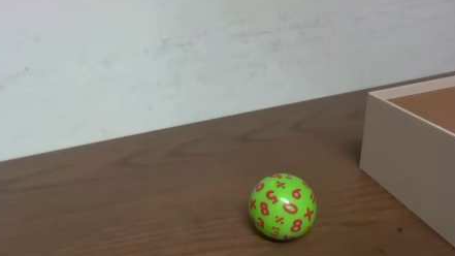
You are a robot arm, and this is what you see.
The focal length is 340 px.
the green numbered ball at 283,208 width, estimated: 63 mm
